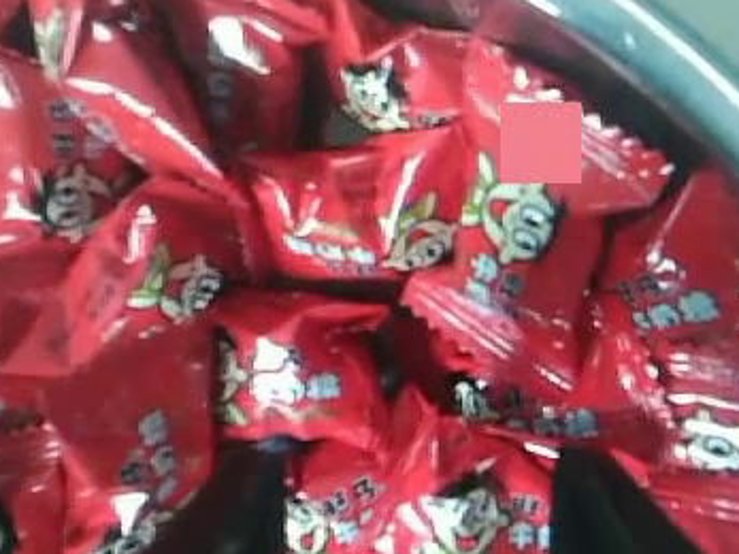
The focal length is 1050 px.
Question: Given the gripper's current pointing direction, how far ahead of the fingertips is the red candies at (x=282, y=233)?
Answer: Still 4.5 centimeters.

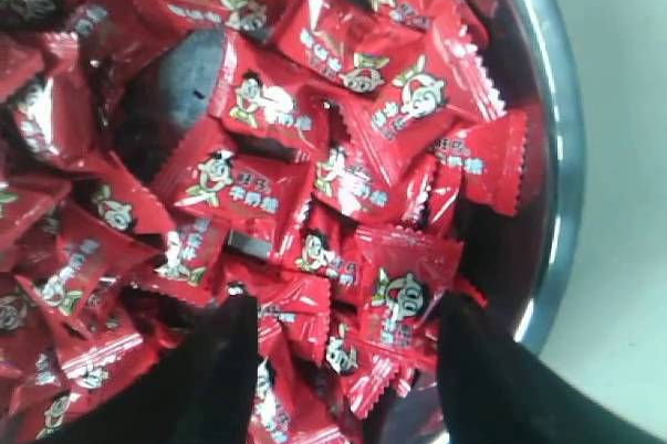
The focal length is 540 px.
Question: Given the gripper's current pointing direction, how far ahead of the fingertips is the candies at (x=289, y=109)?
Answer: Still 4.7 centimeters.

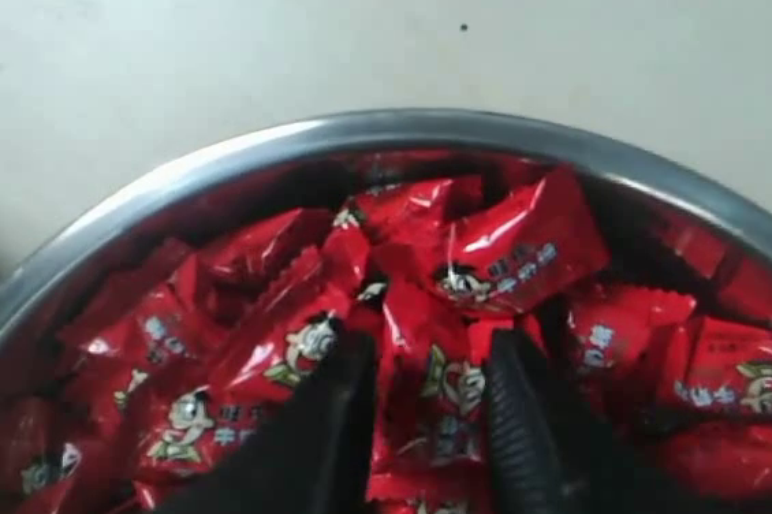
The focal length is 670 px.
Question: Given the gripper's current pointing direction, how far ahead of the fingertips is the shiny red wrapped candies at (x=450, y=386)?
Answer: Still 0.9 centimeters.

